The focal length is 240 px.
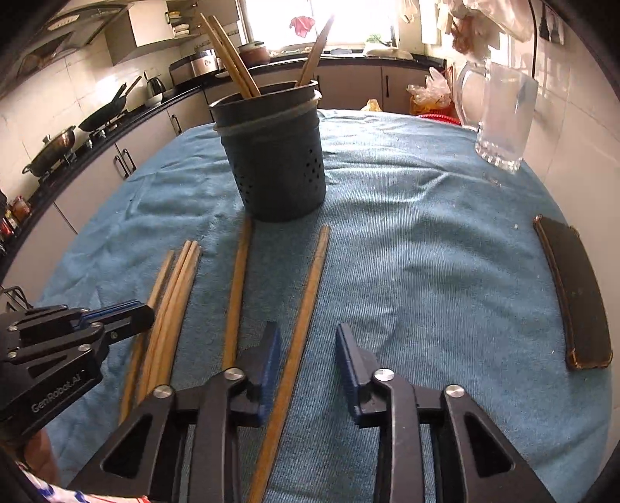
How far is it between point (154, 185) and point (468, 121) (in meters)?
0.477

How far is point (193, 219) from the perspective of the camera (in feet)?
0.704

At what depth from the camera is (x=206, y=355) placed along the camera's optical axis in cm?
13.1

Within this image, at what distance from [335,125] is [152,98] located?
4.633 ft

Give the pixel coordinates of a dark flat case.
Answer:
(576, 294)

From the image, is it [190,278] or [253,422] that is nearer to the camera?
[253,422]

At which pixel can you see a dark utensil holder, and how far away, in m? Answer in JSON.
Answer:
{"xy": [273, 154], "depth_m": 0.146}

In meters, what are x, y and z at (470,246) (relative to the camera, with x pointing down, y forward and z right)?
(-0.017, 0.154, 0.129)

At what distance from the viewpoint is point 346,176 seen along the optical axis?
0.733 ft

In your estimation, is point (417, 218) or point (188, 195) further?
point (188, 195)

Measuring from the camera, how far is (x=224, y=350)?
0.422ft

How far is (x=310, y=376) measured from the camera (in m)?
0.118

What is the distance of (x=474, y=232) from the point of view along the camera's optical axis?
0.161m

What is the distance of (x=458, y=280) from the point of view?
0.455ft

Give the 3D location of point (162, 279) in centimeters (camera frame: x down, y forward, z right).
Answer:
(1.0, 16.9, -11.7)

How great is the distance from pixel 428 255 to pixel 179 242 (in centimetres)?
20.8

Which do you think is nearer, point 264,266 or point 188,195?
point 264,266

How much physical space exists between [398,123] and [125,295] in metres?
0.432

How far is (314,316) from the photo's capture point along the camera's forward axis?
13.9cm

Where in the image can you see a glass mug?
[502, 116]
